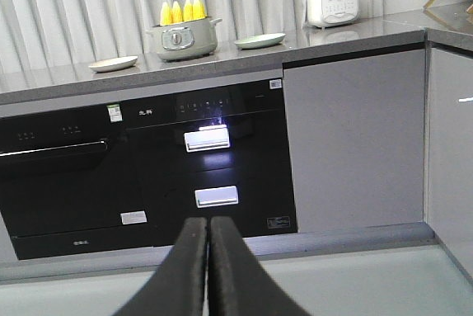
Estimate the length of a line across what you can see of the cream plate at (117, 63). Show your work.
True size ≈ 17.8 cm
Endpoints: (91, 68), (137, 60)
Size in pixels = √((137 − 91)² + (68 − 60)²) = 47 px
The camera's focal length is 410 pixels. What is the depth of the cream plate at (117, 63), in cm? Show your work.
Depth = focal length × true size ÷ size in pixels = 410 × 17.8 ÷ 47 = 155.3 cm
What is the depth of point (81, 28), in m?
2.009
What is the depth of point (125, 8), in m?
1.955
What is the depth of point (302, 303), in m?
1.389
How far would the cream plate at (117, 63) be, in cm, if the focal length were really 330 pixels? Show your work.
Depth = focal length × true size ÷ size in pixels = 330 × 17.8 ÷ 47 = 125.0 cm
